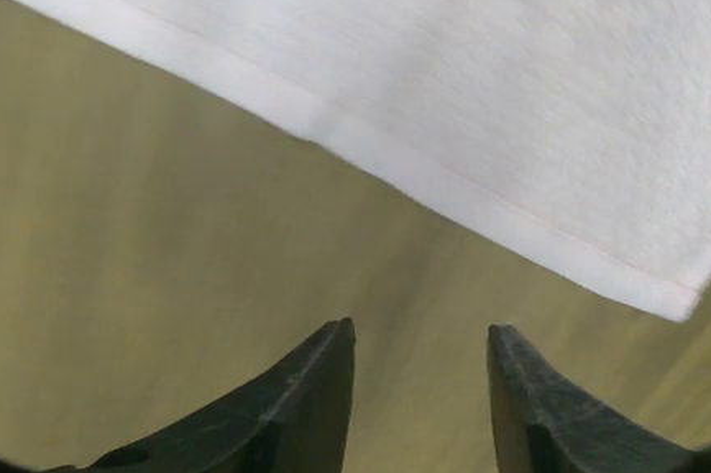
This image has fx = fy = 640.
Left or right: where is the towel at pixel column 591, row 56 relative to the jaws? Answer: To grasp the towel, the jaws have to slide right.
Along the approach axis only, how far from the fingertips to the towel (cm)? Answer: The approach-axis offset between the TCP and the towel is 6.2 centimeters.
